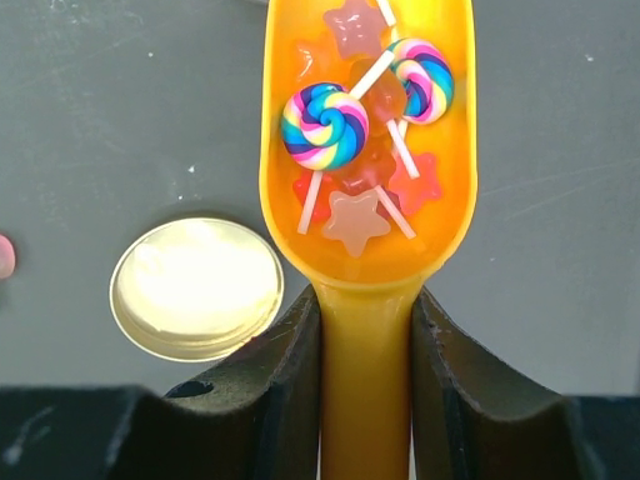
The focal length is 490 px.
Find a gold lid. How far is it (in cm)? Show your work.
Location: (196, 288)
Opposite edges: (110, 290), (283, 290)
Span in the image = 283 - 110 = 173 px
Physical span ≈ 8.7 cm
Distance from the camera = focal length · physical span / span in the image = 490 · 8.7 / 173 = 24.6 cm
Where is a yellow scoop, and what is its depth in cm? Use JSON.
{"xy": [369, 291], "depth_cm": 11.6}
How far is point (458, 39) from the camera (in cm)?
12.7
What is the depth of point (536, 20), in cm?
27.5
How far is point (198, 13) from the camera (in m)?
0.216
